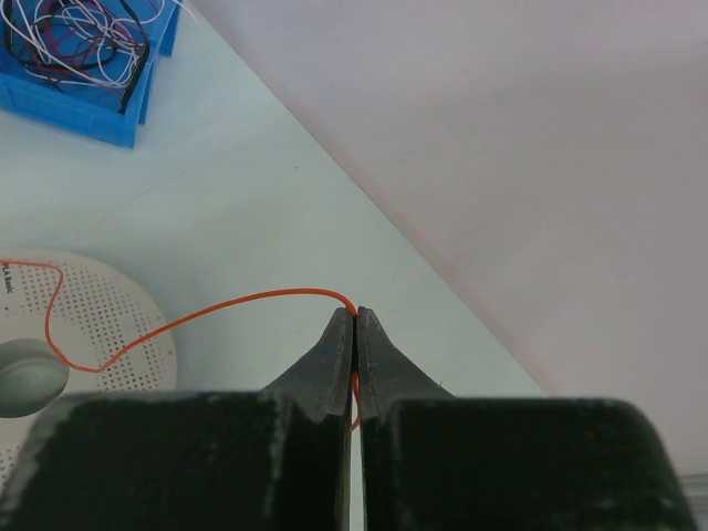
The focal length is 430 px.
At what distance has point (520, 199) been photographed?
0.521 m

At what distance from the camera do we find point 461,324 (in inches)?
23.89

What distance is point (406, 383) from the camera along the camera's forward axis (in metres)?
0.083

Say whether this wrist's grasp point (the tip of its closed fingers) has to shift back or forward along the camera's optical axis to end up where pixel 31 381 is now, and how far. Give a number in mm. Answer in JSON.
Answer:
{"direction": "forward", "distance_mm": 158}

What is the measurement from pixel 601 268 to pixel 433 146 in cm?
25.0

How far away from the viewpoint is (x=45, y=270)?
0.330m

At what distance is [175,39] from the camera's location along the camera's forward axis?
1.841 feet

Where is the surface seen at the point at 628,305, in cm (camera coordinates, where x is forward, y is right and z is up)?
(50.8, 32.0, -4.4)

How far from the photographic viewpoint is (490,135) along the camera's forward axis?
0.504 metres

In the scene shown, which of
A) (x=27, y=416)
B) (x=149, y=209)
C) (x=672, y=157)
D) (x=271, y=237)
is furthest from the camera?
(x=271, y=237)

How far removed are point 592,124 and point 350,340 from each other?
439 mm

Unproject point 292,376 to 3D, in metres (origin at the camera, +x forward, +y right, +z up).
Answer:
(0.088, -0.013, -0.022)

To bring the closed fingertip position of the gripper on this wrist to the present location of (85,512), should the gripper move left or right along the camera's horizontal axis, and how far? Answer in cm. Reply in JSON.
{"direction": "left", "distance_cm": 1.8}

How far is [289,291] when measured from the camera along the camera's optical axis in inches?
19.70

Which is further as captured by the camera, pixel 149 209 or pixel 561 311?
pixel 561 311

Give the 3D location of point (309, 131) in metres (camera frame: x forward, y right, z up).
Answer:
(0.653, -0.075, 0.207)

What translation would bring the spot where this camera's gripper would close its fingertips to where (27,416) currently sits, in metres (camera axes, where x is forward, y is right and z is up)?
(0.137, -0.221, -0.082)

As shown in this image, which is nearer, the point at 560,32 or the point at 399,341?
the point at 560,32

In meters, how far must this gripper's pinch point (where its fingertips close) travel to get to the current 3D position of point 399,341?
0.403

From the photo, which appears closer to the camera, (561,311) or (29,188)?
(29,188)

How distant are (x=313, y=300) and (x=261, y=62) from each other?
1.258 feet

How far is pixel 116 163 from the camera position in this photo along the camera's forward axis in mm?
474

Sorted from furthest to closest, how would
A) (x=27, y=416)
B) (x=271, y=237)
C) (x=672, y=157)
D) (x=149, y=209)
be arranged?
(x=271, y=237)
(x=149, y=209)
(x=672, y=157)
(x=27, y=416)

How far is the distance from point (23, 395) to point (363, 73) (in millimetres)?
490

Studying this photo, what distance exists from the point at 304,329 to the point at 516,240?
288 millimetres

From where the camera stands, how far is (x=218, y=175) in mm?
531

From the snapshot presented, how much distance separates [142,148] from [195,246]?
0.453 feet
